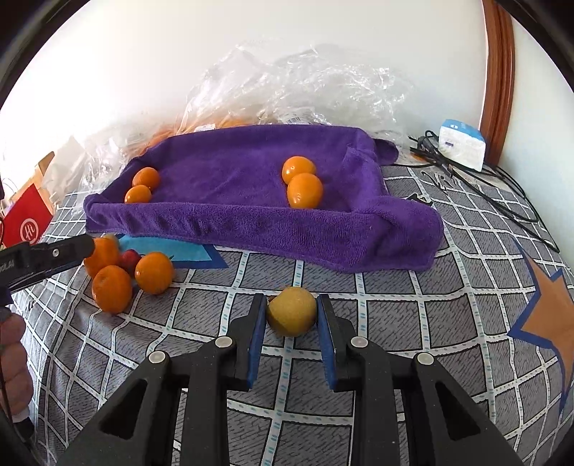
(1) Say which is more distant from the camera: the yellow fruit at x=291, y=311 or pixel x=381, y=314.
Solution: I'd go with pixel x=381, y=314.
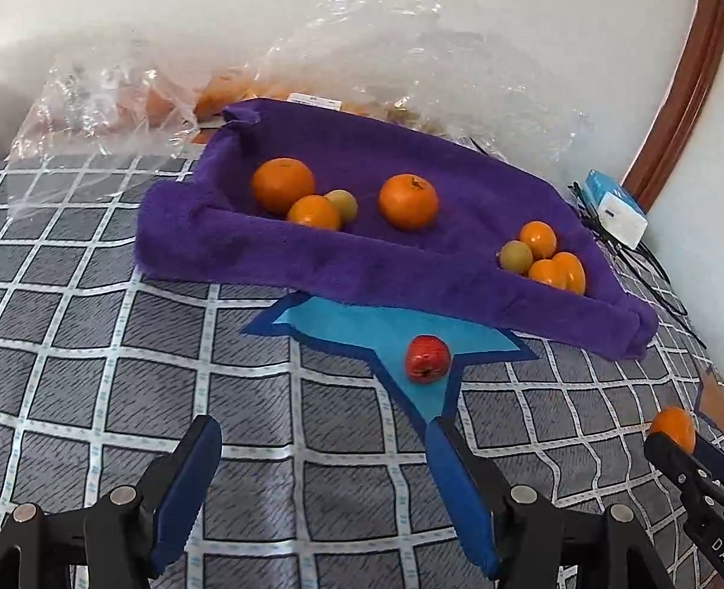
(2) Say which is more distant from the camera: the small red apple at x=427, y=359 or the purple towel at x=449, y=282.
Solution: I'd go with the purple towel.
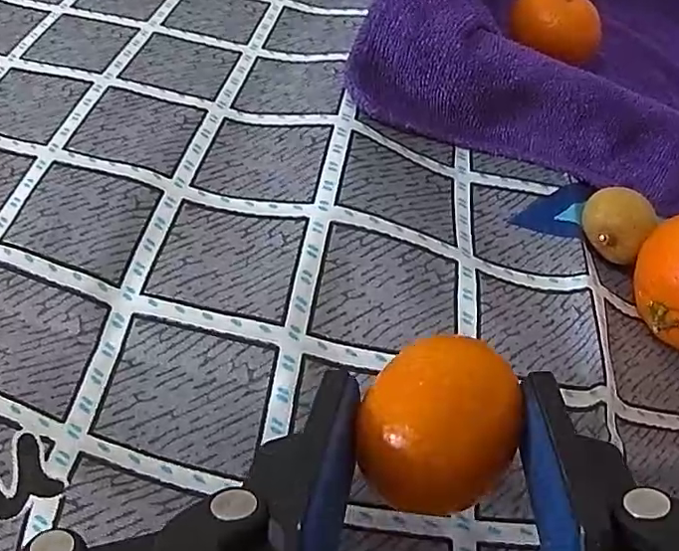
(3) Say which is more distant from the camera: pixel x=457, y=320 or pixel x=648, y=117.
Solution: I'd go with pixel x=648, y=117.
